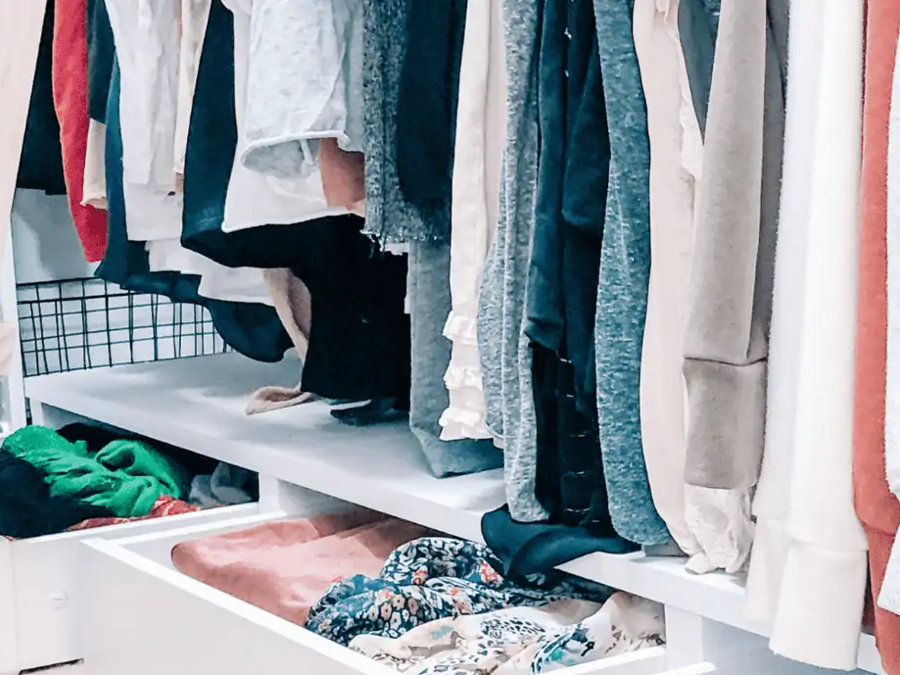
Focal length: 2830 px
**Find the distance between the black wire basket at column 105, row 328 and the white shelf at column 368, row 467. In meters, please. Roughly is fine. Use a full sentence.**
The actual distance between the black wire basket at column 105, row 328 and the white shelf at column 368, row 467 is close to 1.2m.

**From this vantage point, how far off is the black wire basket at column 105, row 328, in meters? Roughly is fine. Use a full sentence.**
The camera is separated from the black wire basket at column 105, row 328 by 4.8m.

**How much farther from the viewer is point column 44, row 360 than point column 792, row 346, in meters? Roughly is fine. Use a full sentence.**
The camera's distance to point column 44, row 360 is greater than its distance to point column 792, row 346 by 1.9m.

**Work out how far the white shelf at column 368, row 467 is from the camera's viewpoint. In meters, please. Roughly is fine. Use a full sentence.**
Seen from the camera, the white shelf at column 368, row 467 lies at a depth of 3.8m.

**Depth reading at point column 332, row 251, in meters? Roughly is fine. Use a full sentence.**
The camera depth at point column 332, row 251 is 3.9m.

